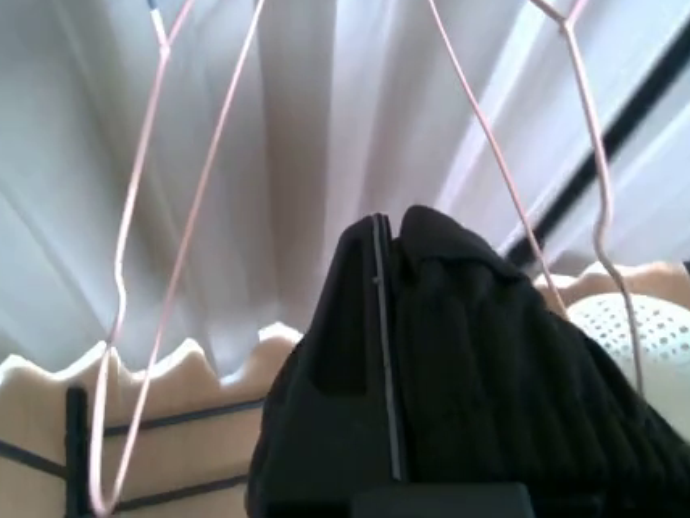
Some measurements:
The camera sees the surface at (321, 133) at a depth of 29 in.
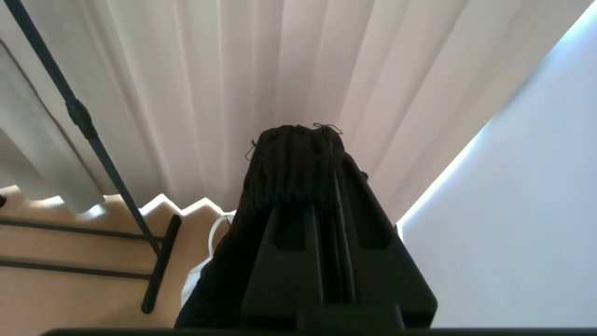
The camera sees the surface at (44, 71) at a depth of 33 in.
